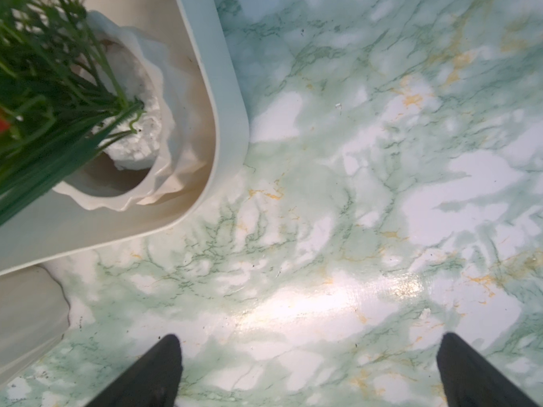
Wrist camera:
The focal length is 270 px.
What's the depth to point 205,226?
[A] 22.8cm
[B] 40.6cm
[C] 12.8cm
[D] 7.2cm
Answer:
[A]
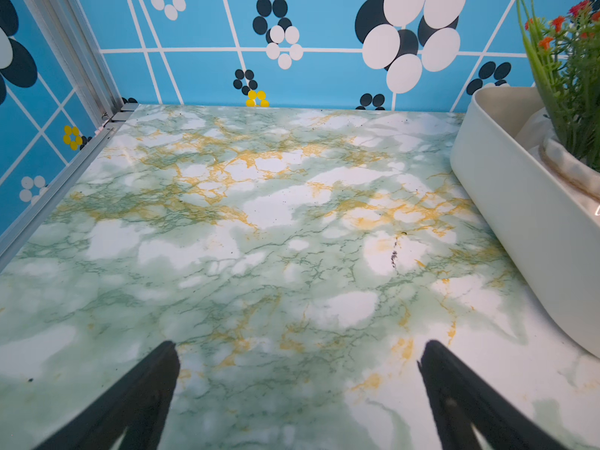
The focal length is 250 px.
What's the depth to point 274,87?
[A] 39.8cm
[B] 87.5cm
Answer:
[A]
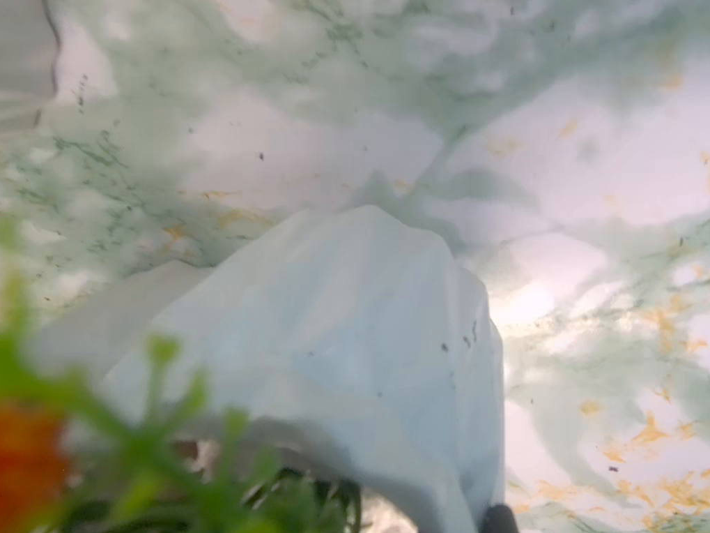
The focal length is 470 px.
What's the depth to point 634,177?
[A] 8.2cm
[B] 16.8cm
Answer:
[B]
